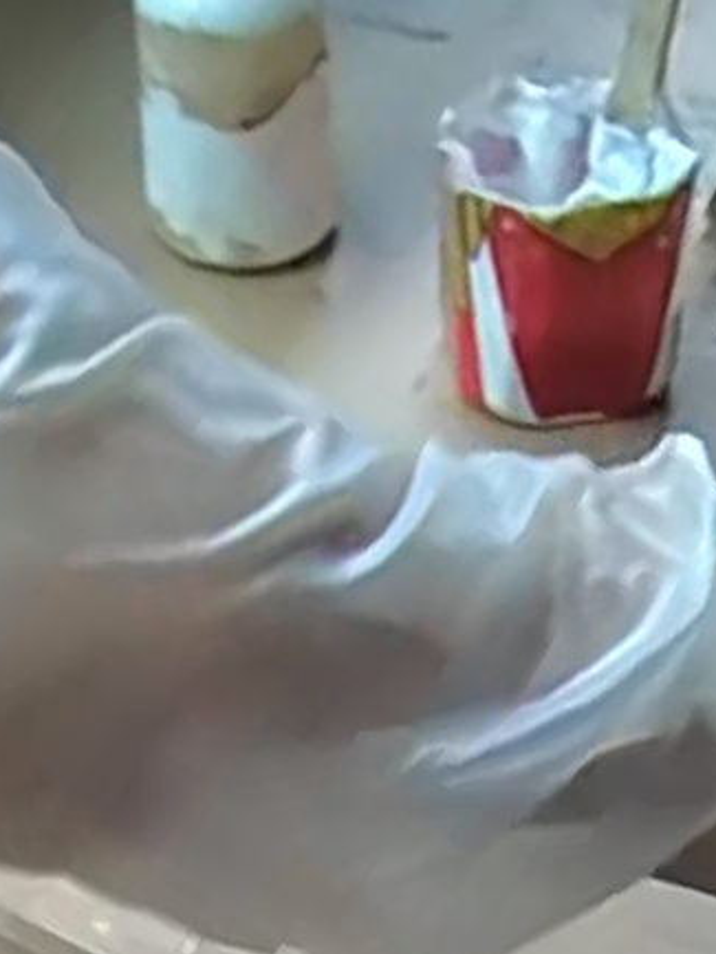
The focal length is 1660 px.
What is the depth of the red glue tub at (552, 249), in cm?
47.6
